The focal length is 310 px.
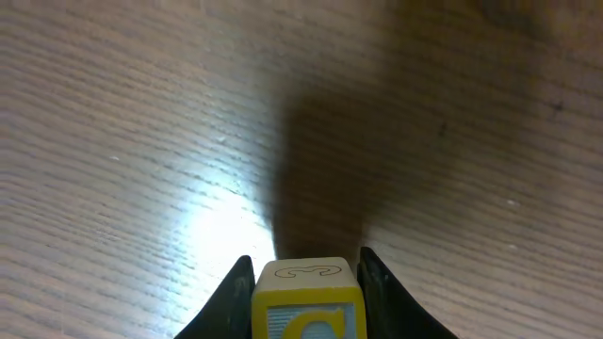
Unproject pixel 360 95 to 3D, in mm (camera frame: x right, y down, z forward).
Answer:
(21, -25, 104)

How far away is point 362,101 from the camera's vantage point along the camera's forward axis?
4.11 inches

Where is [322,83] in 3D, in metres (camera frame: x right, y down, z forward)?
(0.008, -0.029, 0.104)

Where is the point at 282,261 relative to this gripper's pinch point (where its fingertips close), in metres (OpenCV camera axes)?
(-0.005, -0.004, 0.007)

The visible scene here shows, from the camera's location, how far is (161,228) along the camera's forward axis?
11.7 cm

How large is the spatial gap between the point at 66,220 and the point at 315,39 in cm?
11.6

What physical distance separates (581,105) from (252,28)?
0.374ft

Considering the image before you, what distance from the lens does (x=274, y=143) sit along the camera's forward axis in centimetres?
10.9

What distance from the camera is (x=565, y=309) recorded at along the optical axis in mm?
119

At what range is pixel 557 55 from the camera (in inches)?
3.91

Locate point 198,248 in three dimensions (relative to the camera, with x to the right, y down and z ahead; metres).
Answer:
(-0.039, 0.031, 0.118)

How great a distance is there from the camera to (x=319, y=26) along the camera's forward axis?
0.100 m

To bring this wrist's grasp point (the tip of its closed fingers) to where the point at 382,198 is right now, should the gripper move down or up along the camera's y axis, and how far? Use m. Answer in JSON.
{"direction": "up", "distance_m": 0.024}

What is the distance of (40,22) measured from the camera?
0.334 feet

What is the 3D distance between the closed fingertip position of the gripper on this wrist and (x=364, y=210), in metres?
0.036

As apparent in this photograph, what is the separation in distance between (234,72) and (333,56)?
0.034 meters

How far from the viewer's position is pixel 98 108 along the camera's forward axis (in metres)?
0.108

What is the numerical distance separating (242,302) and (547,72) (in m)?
0.119

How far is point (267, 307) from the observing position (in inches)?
3.00

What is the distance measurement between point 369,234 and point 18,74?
5.41 inches

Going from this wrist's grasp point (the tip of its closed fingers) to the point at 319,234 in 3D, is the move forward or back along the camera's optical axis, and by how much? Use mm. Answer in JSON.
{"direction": "forward", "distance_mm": 21}

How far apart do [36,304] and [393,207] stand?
0.151 meters
